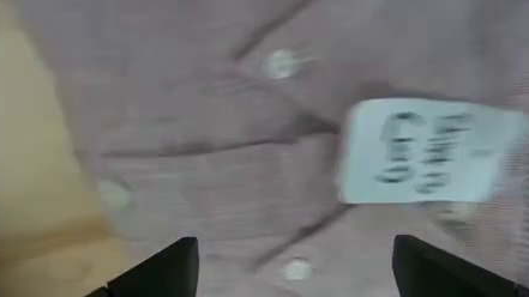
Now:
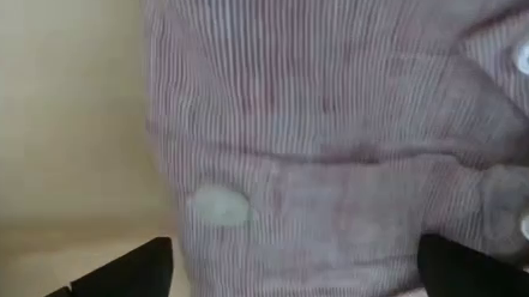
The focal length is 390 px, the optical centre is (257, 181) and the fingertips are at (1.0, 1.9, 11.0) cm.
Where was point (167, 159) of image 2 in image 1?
[88, 172]
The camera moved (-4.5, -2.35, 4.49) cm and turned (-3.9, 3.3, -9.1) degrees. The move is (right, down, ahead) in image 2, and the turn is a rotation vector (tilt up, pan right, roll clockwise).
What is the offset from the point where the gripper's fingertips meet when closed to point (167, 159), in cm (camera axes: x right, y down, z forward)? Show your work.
Match in image 1: (88, 172)
Lens distortion: small
Corrected for the turn = (88, 172) rotated by (3.9, -3.3, 9.1) degrees = (65, 115)
Parallax in x = 65 - 167 = -102 px
Pixels from centre = 65 - 257 = -192 px
Depth = (focal length * move right - pixels from centre * move ahead) / parallax = (390 * (-4.5) - (-192) * 4.49) / (-102) = (-1755 - (-862.08)) / (-102) = -892.92 / (-102) = 8.8 cm
Right of the camera = (x - centre x) * depth / focal length = (167 - 257) * 8.8 / 390 = -2.0 cm
Down from the camera = (y - centre y) * depth / focal length = (159 - 181) * 8.8 / 390 = -0.5 cm
Offset = (right, down, depth) - fingertips = (-2.0, -0.5, 8.8) - (1.0, 1.9, 11.0) = (-3.0, -2.4, -2.2) cm
Between the fingers? no
